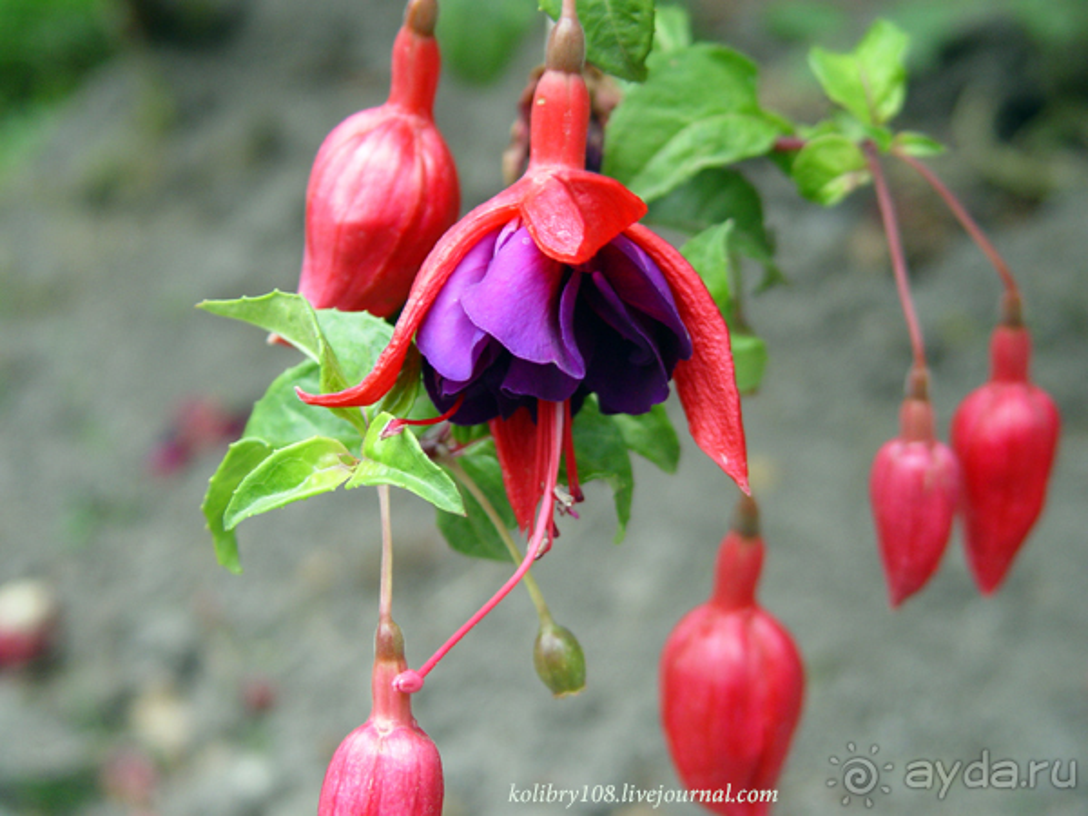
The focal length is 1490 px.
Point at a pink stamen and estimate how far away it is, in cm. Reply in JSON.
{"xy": [535, 543], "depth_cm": 18.4}
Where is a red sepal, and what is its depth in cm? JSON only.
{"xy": [423, 300], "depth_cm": 18.1}
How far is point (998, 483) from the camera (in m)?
0.255
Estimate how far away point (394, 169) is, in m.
0.210
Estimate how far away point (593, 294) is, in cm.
18.8
